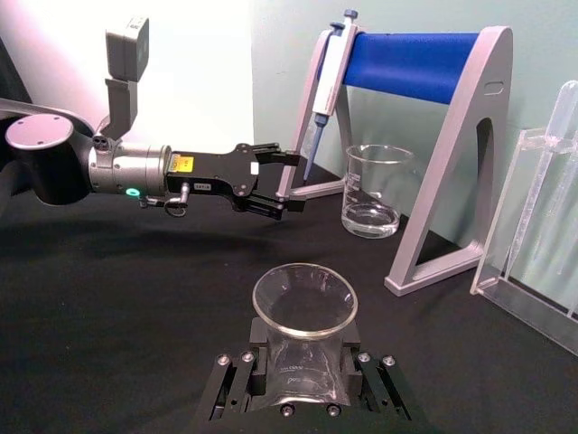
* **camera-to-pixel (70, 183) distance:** 35.8 cm
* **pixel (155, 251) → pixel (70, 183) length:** 14.3 cm
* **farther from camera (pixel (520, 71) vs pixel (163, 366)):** pixel (520, 71)
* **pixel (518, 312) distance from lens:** 37.0 cm
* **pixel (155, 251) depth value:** 46.7 cm
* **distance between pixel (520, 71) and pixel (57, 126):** 49.2 cm
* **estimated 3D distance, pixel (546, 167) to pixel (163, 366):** 39.5 cm
